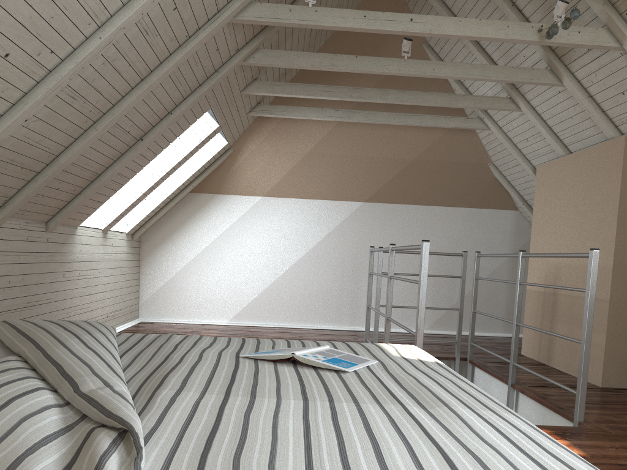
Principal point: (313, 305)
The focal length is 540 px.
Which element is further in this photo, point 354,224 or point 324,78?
point 354,224

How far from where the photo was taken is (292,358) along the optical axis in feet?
4.13

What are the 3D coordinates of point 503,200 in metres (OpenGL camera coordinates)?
(1.90, 1.05, -5.39)

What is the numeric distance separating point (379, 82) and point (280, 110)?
0.90 m

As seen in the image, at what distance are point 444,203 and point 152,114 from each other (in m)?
3.25

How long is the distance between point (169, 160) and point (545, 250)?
2985 mm

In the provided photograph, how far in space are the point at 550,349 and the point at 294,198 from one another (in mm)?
2741

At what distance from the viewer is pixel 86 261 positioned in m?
3.88

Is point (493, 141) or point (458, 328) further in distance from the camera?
point (493, 141)

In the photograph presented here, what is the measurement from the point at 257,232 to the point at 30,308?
103 inches

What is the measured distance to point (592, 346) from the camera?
3.47m

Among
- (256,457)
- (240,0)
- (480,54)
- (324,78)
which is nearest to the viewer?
(256,457)

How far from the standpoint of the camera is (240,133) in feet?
15.9

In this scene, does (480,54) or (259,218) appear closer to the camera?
(480,54)

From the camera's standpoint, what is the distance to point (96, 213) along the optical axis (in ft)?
13.7

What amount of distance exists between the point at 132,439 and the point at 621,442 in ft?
7.45

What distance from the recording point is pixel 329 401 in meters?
0.96

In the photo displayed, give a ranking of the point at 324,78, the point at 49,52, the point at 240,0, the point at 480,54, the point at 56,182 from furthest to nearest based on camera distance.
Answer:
the point at 324,78
the point at 480,54
the point at 56,182
the point at 240,0
the point at 49,52

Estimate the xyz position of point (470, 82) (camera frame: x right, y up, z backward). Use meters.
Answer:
(1.26, 1.79, -4.33)

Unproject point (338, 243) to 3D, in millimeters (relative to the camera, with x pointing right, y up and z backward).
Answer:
(255, 620, -5408)

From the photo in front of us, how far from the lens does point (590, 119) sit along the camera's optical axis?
3.48 metres

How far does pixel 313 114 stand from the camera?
4478 millimetres

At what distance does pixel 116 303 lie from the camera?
4638 mm
